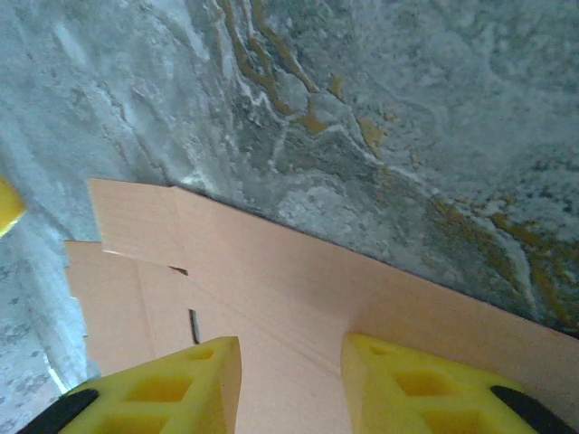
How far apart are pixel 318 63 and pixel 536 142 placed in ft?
0.144

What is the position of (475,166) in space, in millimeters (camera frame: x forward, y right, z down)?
(61, 32, -9)

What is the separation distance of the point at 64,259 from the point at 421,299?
311 mm

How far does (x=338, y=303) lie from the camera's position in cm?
9.2

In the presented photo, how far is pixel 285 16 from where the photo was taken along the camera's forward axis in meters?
0.077

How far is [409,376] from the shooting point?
0.071 m

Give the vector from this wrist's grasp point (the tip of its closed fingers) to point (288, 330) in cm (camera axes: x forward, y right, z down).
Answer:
(1.8, -0.2, 0.0)

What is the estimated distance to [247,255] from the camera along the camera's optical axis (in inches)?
4.47

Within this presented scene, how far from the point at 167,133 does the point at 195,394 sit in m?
0.091

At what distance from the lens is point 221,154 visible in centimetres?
10.8

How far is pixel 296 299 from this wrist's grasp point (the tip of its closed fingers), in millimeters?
15

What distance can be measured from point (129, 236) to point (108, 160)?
0.130 feet

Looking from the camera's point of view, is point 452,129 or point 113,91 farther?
point 113,91

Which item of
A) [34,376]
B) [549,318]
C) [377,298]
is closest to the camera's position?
[549,318]

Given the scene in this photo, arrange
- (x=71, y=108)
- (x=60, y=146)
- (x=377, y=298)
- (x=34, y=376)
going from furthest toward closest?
(x=34, y=376)
(x=60, y=146)
(x=71, y=108)
(x=377, y=298)

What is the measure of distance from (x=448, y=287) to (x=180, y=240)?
0.103 m

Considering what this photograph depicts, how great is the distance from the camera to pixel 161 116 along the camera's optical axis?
12.4 centimetres

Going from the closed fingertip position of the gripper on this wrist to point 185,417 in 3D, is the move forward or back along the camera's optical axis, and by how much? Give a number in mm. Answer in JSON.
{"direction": "back", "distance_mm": 37}

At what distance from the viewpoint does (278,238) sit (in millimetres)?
101

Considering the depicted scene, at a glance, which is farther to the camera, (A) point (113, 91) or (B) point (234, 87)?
(A) point (113, 91)

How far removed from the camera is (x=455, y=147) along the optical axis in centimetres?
6.2

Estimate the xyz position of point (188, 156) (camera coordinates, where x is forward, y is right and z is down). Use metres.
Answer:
(0.120, -0.035, -0.021)

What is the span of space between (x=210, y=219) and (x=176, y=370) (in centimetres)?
5.8

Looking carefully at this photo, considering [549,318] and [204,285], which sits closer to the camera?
[549,318]

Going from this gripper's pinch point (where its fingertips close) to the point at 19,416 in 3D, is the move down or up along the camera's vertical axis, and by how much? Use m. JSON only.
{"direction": "down", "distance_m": 0.330}

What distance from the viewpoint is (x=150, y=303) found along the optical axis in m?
0.185

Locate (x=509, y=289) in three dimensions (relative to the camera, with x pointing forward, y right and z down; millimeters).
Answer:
(63, 39, 13)
